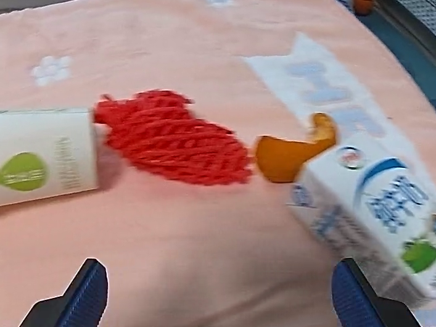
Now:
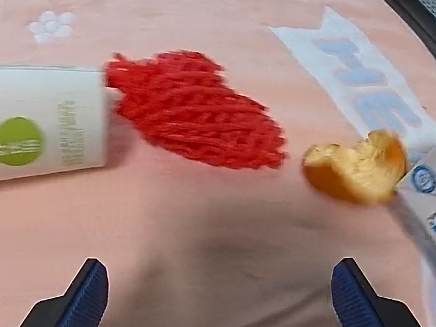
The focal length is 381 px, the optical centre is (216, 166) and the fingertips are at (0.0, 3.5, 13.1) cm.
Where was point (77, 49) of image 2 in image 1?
[73, 89]
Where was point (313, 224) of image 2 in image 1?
[276, 229]
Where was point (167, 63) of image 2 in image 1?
[143, 101]
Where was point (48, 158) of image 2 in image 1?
[51, 184]
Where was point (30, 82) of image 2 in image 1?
[32, 124]
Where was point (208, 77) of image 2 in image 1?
[176, 111]
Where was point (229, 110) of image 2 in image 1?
[196, 137]
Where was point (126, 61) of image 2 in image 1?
[111, 101]
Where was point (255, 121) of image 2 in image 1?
[220, 144]
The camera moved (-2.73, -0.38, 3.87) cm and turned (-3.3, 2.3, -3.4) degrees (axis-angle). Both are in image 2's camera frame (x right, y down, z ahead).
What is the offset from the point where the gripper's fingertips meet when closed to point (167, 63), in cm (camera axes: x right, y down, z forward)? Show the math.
Match in image 1: (143, 101)
Lens distortion: small
Corrected for the turn = (143, 101) rotated by (3.3, -2.3, 3.4) degrees = (131, 73)
Parallax in x = 131 - 167 = -36 px
Pixels from centre = 131 - 216 = -85 px
Depth = (focal length · move right - pixels from centre · move ahead) / parallax = (381 · (-2.73) - (-85) · 3.87) / (-36) = (-1040.13 - (-328.95)) / (-36) = -711.18 / (-36) = 19.8 cm
Right of the camera ≈ -2.6 cm
Down from the camera ≈ -5.5 cm
Offset = (right, down, depth) - fingertips = (-2.6, -5.5, 19.8) - (0.0, 3.5, 13.1) = (-2.6, -9.0, 6.7) cm
Is that point where the fingertips would close? no
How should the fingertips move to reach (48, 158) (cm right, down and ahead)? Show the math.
Match in image 1: (51, 184)
Lens distortion: too large to triangulate
Depth ≈ 16.5 cm
Right of the camera ≈ -7.8 cm
Down from the camera ≈ -0.4 cm
Offset = (right, down, depth) - fingertips = (-7.8, -0.4, 16.5) - (0.0, 3.5, 13.1) = (-7.8, -3.9, 3.4) cm
Is that point where the fingertips would close? no
